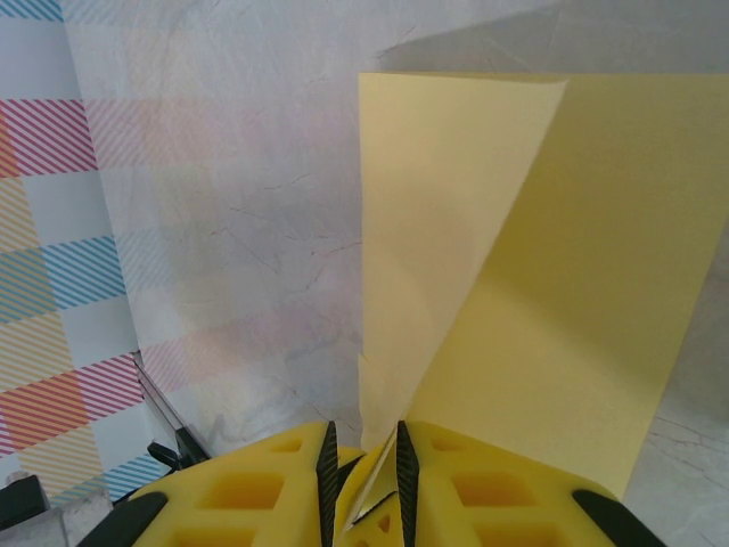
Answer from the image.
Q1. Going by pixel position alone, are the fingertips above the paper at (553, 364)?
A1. nope

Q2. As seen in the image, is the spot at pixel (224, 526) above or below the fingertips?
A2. below

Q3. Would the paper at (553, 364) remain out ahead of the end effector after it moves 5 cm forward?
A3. nope

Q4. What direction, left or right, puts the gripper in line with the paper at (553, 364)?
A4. right

